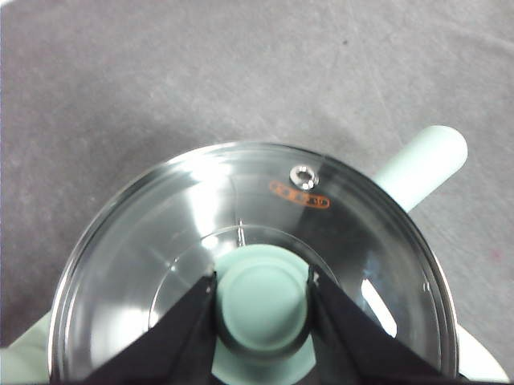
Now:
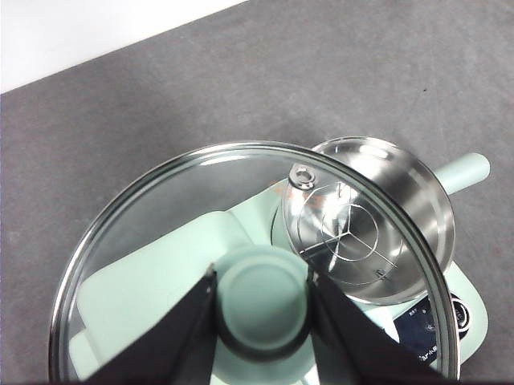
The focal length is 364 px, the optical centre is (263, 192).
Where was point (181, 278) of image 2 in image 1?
out of view
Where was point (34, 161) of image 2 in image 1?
out of view
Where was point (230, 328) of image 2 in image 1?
moved
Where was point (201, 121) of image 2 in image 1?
[12, 164]
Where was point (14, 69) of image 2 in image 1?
out of view
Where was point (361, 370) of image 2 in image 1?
on the gripper
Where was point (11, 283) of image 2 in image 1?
out of view
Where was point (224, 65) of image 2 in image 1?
[43, 68]
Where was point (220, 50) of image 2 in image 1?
[35, 47]
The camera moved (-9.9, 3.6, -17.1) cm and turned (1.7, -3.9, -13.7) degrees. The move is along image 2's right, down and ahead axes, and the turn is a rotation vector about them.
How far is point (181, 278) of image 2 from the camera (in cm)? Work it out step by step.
Same point in image 1: out of view, so can't triangulate
Estimated depth ≈ 33.8 cm
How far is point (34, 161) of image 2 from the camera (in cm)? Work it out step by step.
Same point in image 1: out of view, so can't triangulate
Estimated depth ≈ 45.8 cm
